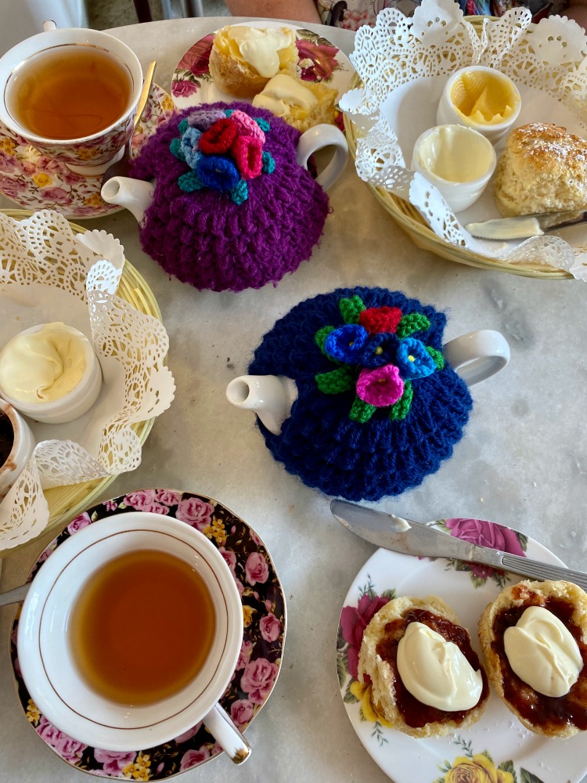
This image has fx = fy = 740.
- Need the closer of the whipped butter located at (437, 670) and the wicker basket located at (426, 232) to the camera.
- The whipped butter.
- From where this photo was taken, how far away is the scone located at (423, 668)? Round it.
- 14 in.
- How far away does the spot at (351, 381) sit from the point where this was shot? Round it.
- 15 in.
- Out of the spot at (549, 155) and the rose patterned plate located at (250, 658), which one is the farther away?
- The spot at (549, 155).
- The cup of tea located at (132, 636) is how far from the camera? Round it.
- 15 in.
- How long would a straight line from the cup of tea located at (132, 636) to the whipped butter located at (437, 670) be? Round it.
- 6 in.
